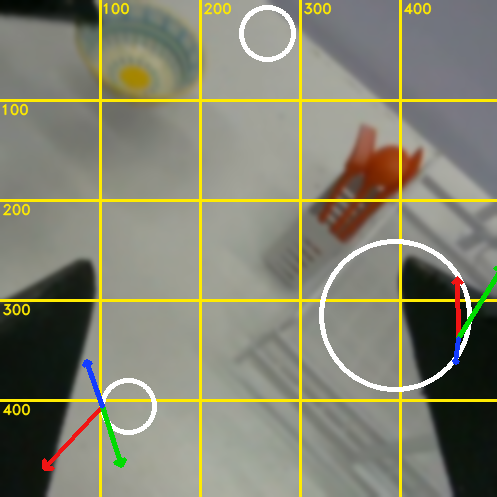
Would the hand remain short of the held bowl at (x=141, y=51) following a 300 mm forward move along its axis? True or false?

True.

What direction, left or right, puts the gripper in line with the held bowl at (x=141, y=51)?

From what I can see, left.

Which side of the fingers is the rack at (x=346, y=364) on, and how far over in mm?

It's 97 mm to the right.

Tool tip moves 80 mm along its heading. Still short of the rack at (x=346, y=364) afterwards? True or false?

True.

